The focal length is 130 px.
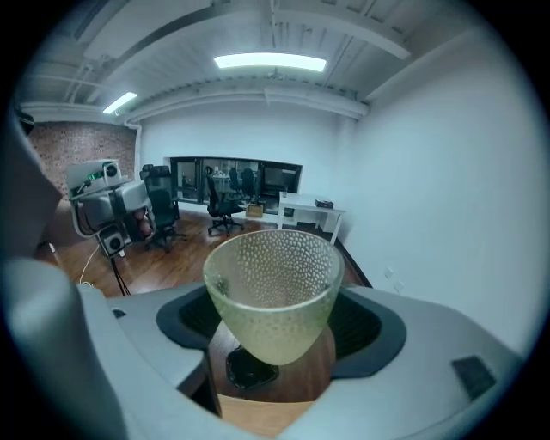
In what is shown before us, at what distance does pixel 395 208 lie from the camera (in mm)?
1037

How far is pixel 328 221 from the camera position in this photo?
7.755 ft

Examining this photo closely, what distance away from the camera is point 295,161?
7.945ft

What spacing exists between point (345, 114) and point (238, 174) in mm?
2372

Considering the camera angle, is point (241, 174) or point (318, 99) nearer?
point (318, 99)

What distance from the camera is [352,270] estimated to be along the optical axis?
1600 mm

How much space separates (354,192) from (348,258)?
1.052 metres

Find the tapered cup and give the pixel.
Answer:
(272, 292)

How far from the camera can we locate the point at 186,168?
2.907 meters

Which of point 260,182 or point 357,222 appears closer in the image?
point 357,222

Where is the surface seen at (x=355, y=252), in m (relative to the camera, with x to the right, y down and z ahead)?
(1.179, 0.516, 1.692)

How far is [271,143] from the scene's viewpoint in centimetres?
234.0

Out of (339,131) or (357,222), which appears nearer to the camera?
(357,222)

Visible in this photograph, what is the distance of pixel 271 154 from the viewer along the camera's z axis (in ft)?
7.954

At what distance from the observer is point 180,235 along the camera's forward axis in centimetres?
178.0

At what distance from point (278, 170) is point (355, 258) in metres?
2.217

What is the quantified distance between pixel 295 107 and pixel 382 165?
6.174ft

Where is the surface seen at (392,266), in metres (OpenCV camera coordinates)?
(1.166, 0.495, 0.984)
